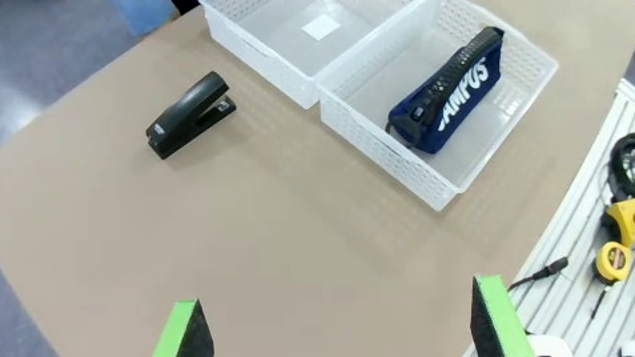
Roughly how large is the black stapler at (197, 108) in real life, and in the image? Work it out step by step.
Real size ≈ 11.6 cm
Edges: (149, 142), (228, 87)
Apparent size = √((228 - 149)² + (142 - 87)²) = 96 px
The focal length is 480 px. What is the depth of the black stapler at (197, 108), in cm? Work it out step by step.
Distance = focal length × real size / apparent size = 480 × 11.6 / 96 = 58.0 cm
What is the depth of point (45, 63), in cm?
184.0
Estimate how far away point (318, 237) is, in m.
0.540
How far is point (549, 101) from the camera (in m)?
0.674
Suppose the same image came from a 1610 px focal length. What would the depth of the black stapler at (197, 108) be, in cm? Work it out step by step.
Distance = focal length × real size / apparent size = 1610 × 11.6 / 96 = 194.5 cm
